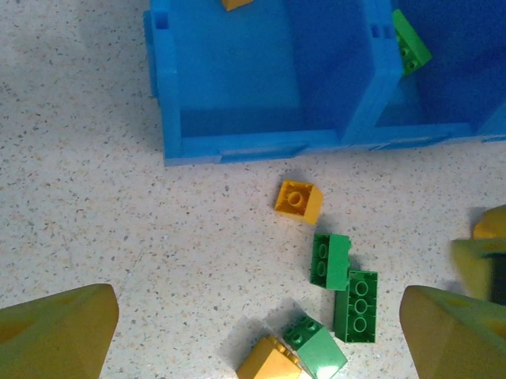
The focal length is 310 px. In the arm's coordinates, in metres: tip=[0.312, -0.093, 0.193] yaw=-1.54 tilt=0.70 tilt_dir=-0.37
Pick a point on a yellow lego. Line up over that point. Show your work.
Yellow lego: at (299, 201)
Where the gripper would land: (193, 261)
Error right in the image: about 0.092 m
Error up in the image: about 0.053 m
Image right, in the arm's axes = (cos(yaw), sin(yaw)) = (cos(-1.54), sin(-1.54)) = (0.031, -1.000)
Image up, in the arm's axes = (-sin(yaw), cos(yaw)) = (1.000, 0.031)
Move = error right * image right + error up * image up = 0.092 * (0.031, -1.000) + 0.053 * (1.000, 0.031) = (0.056, -0.090) m
Goal = tip + move = (0.312, -0.093) + (0.056, -0.090) = (0.368, -0.183) m
Length of the move = sqrt(0.056^2 + (-0.090)^2) = 0.106 m
Lined up to begin with (within 0.02 m)? 0.106 >= 0.02, so no
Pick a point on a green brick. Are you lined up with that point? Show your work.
Green brick: at (356, 303)
Where the gripper would land: (193, 261)
Error right in the image: about 0.145 m
Error up in the image: about -0.038 m
Image right, in the arm's axes = (cos(yaw), sin(yaw)) = (cos(-1.54), sin(-1.54)) = (0.031, -1.000)
Image up, in the arm's axes = (-sin(yaw), cos(yaw)) = (1.000, 0.031)
Move = error right * image right + error up * image up = 0.145 * (0.031, -1.000) + (-0.038) * (1.000, 0.031) = (-0.034, -0.146) m
Goal = tip + move = (0.312, -0.093) + (-0.034, -0.146) = (0.278, -0.239) m
Length of the move = sqrt((-0.034)^2 + (-0.146)^2) = 0.150 m
Lined up (within 0.02 m)? 0.150 >= 0.02, so no
